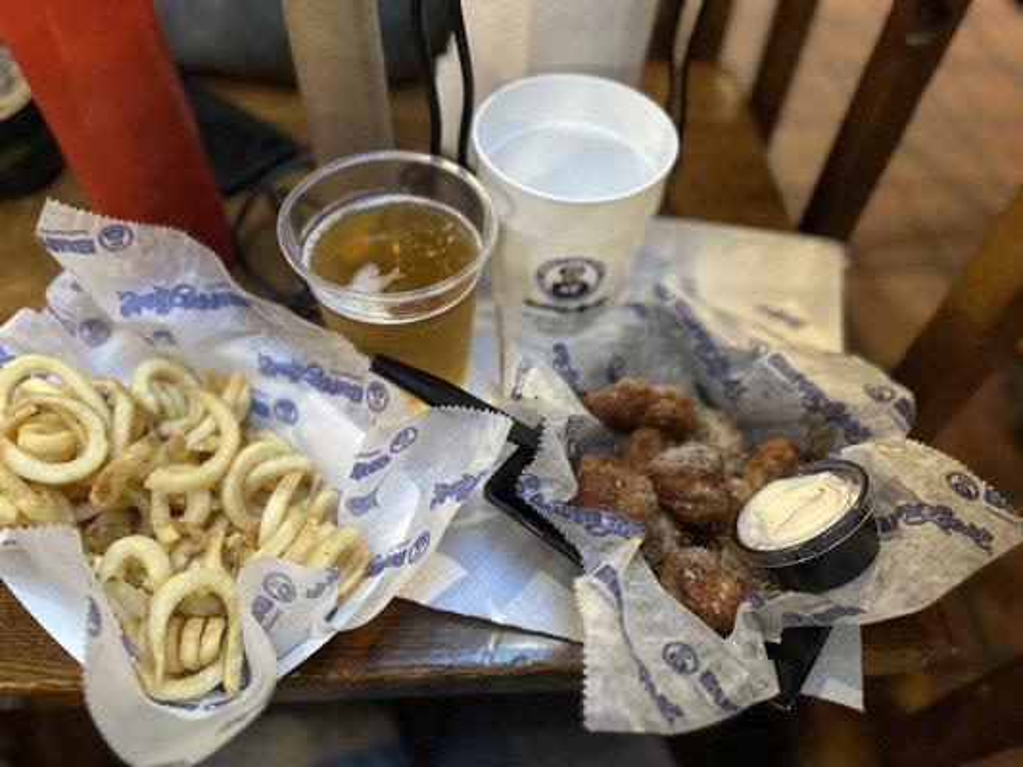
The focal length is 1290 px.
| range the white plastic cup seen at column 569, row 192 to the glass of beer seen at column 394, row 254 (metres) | 0.10 |
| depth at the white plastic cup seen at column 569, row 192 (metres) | 0.60 |
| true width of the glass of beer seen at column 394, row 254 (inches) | 3 |
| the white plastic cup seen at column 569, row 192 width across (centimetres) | 8 |
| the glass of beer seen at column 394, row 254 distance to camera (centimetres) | 56 |
